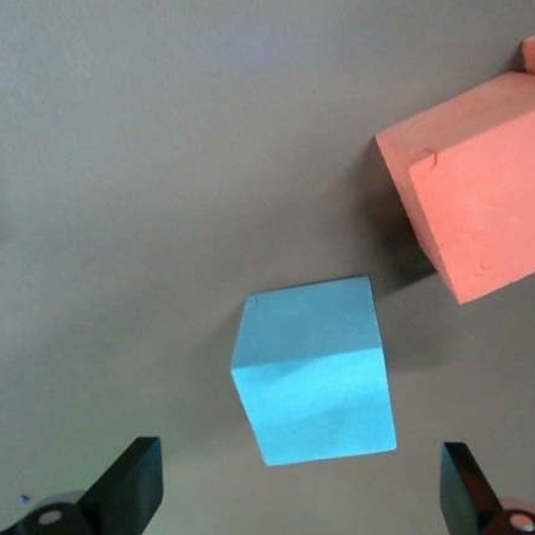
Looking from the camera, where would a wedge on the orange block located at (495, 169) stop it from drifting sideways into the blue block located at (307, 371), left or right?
Left
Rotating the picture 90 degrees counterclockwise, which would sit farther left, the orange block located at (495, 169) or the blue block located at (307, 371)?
The orange block
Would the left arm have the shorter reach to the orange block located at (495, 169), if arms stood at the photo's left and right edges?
No
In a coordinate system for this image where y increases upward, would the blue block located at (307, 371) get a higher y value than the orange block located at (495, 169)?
No
